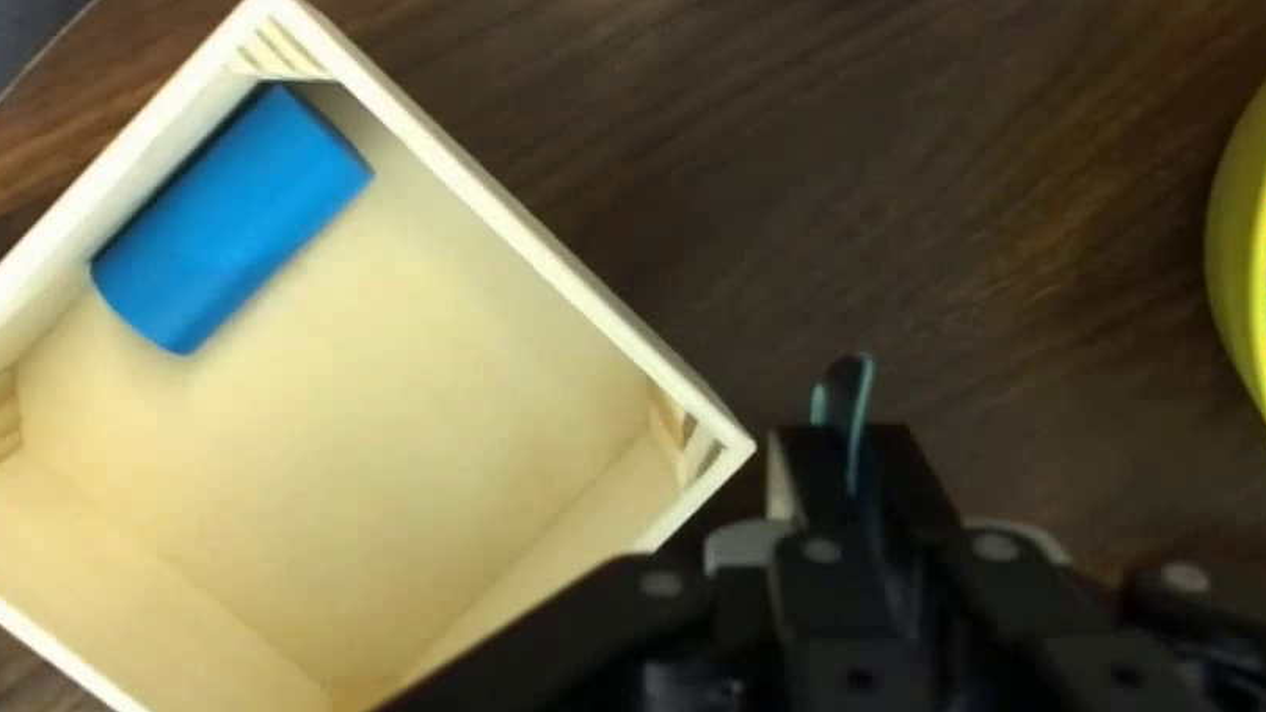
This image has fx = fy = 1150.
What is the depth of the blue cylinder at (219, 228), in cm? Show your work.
Physical span: about 7.0 cm
Endpoints: (125, 323), (327, 121)
Apparent span = sqrt((327 - 125)^2 + (323 - 121)^2) = 286 px
Depth = focal length * physical span / apparent span = 1150 * 7.0 / 286 = 28.1 cm
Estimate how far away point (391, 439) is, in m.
0.308
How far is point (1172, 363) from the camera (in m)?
0.322
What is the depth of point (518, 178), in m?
0.293
